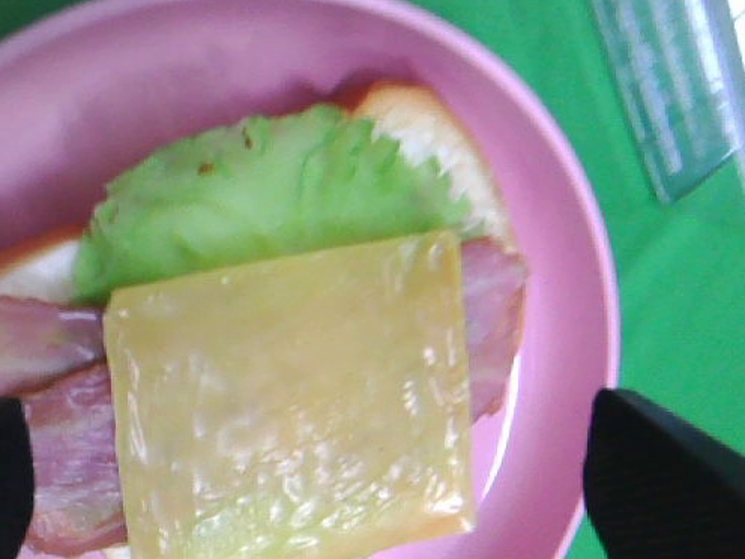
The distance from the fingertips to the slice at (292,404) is 55 millimetres.
